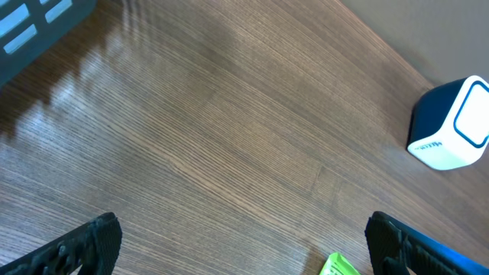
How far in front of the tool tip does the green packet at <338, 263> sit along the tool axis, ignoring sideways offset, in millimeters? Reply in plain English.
Projected onto the approach axis, the distance from the fingertips to the green packet at <338, 263> comes to 113 mm.
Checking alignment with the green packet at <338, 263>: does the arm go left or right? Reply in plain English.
The lateral correction needed for the green packet at <338, 263> is to the right.
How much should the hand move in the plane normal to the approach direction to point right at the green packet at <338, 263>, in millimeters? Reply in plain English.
To center the green packet at <338, 263> on the tool axis, the gripper moves 104 mm right and 171 mm down.
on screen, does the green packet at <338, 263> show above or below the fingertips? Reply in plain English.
The green packet at <338, 263> appears below the fingertips in the picture.
